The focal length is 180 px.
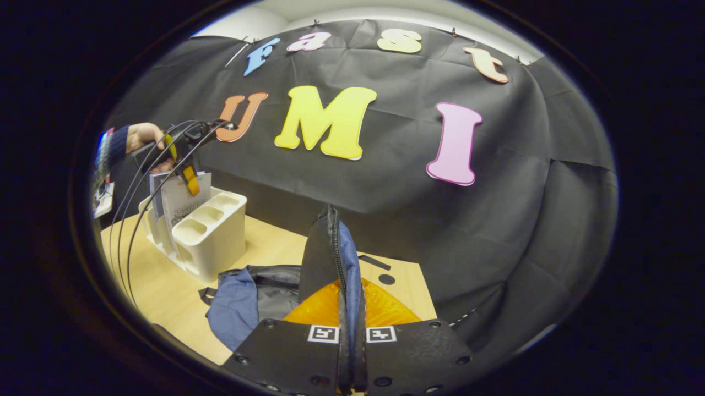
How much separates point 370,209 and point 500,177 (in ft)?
1.57

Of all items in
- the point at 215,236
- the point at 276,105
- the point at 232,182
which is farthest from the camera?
the point at 232,182

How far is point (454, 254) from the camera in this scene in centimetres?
56.0

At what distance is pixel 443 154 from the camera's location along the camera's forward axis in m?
0.47

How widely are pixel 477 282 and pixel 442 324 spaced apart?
0.70m

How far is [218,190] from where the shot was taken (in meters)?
0.45

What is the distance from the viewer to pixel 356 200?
1.926ft

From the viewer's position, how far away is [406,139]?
0.50m

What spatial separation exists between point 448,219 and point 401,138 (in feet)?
1.09

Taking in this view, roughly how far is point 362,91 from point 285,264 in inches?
27.09

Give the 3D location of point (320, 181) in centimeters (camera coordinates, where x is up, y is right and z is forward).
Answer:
(12.8, -9.8, 60.1)

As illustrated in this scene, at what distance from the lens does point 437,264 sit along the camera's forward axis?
0.59 metres

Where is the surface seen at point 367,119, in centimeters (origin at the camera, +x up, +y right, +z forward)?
(35.4, 5.9, 51.3)

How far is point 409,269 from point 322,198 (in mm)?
425

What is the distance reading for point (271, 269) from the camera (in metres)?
0.41

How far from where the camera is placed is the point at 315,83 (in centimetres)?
51.5

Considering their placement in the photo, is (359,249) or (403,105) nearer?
(403,105)

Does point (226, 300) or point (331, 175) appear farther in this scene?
point (331, 175)

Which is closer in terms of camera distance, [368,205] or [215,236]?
[215,236]

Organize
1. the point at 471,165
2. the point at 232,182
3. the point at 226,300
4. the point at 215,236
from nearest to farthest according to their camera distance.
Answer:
the point at 226,300
the point at 215,236
the point at 471,165
the point at 232,182

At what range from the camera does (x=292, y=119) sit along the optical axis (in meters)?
0.57

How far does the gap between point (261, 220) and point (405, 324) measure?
770 mm

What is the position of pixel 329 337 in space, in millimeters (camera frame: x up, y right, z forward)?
(-61, -9, 61)
